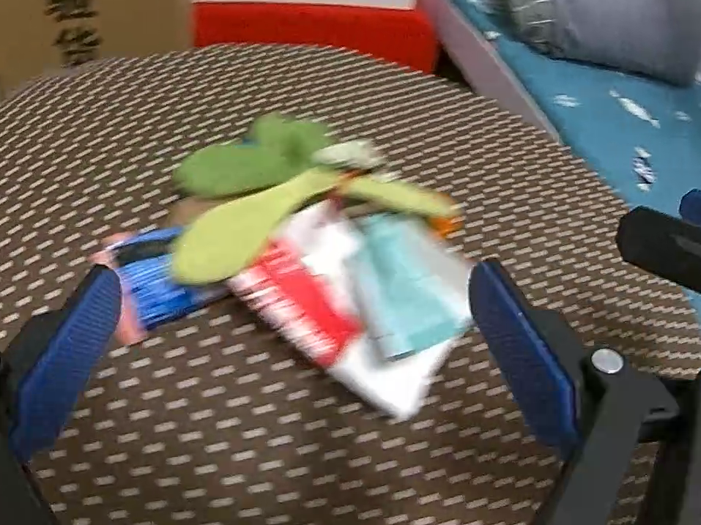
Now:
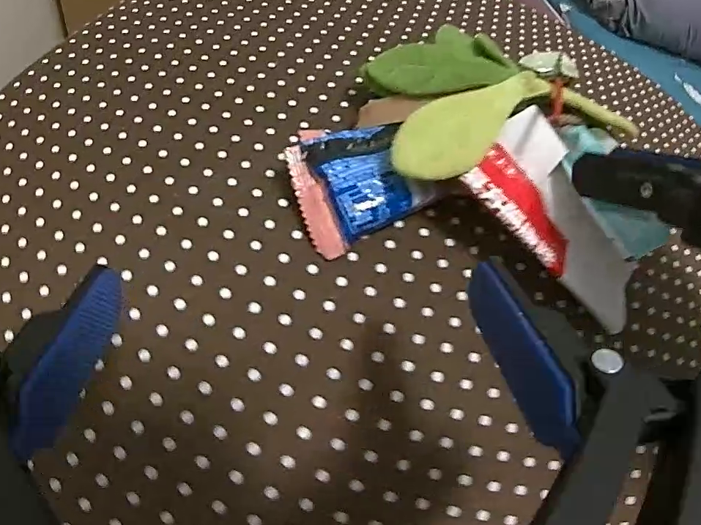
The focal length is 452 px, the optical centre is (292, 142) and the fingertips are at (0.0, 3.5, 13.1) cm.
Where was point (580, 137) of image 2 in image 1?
[375, 226]
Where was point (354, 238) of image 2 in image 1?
[146, 329]
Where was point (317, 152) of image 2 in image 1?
[125, 254]
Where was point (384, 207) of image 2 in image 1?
[174, 302]
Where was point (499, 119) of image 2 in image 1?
[274, 221]
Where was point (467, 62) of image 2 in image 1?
[268, 161]
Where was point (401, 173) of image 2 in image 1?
[178, 276]
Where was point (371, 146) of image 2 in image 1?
[171, 246]
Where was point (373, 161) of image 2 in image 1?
[168, 261]
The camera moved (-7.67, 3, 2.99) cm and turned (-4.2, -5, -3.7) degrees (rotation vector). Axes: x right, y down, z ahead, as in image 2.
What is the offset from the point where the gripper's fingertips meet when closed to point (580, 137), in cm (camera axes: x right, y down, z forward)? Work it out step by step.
In image 1: (375, 226)
Lens distortion: too large to triangulate
Depth ≈ 17.5 cm
Right of the camera ≈ 13.1 cm
Down from the camera ≈ -0.2 cm
Offset = (right, down, depth) - fingertips = (13.1, -0.2, 17.5) - (0.0, 3.5, 13.1) = (13.1, -3.7, 4.4) cm
If I closed now, would that point be between the fingertips? no
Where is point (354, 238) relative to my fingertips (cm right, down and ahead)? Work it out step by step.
In image 1: (146, 329)
Lens distortion: too large to triangulate
Depth ≈ 17.4 cm
Right of the camera = (x - centre x) * depth / focal length = (354 - 292) * 17.4 / 452 = 2.4 cm
Down from the camera = (y - centre y) * depth / focal length = (238 - 142) * 17.4 / 452 = 3.7 cm
Offset = (right, down, depth) - fingertips = (2.4, 3.7, 17.4) - (0.0, 3.5, 13.1) = (2.4, 0.2, 4.3) cm
If I closed now, would that point be between the fingertips? no
